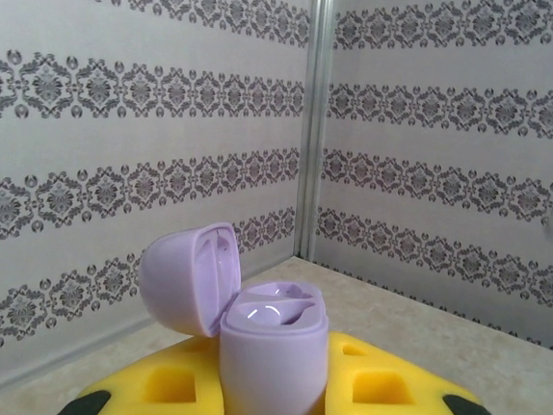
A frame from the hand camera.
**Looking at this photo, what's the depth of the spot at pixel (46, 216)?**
45.7 cm.

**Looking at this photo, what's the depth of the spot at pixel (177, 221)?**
61.6 cm.

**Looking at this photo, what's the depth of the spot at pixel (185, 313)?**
6.8 cm.

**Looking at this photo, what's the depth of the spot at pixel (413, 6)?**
66.4 cm.

